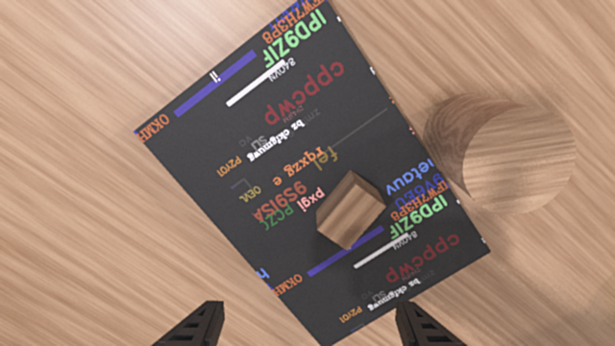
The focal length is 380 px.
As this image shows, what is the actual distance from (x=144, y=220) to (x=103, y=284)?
0.071 meters

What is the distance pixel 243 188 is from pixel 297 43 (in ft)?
0.343

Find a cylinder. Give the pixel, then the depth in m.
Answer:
[501, 151], 0.202 m

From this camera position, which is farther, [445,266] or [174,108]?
[445,266]

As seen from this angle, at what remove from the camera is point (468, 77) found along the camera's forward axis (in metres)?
0.262

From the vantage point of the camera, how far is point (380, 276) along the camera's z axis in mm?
289

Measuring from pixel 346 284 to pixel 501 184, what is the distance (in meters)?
0.138

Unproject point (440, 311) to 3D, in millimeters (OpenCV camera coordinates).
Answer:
(112, 117, 319)

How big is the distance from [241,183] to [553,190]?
190mm

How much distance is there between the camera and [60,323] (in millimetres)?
323

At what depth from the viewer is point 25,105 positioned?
0.879ft

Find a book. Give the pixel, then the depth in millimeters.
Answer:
(294,155), 260 millimeters

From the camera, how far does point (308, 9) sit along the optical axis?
0.233 m

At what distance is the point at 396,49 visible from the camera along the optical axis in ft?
0.843

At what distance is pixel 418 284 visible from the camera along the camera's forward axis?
291 millimetres

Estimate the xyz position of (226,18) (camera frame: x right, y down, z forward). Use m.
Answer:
(-0.054, -0.102, 0.251)

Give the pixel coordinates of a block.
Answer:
[349, 210]

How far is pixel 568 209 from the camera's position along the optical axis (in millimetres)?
292

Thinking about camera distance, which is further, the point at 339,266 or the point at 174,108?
the point at 339,266
